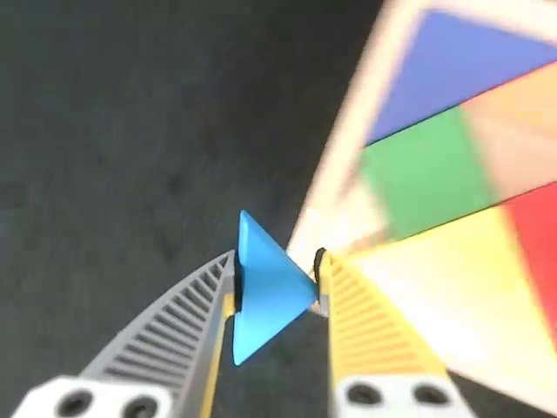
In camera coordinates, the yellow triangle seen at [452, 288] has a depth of 14.4 cm.
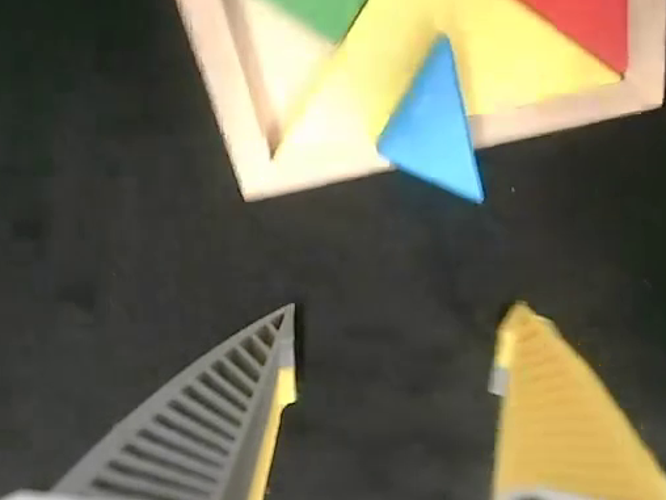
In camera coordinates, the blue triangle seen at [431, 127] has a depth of 15.3 cm.
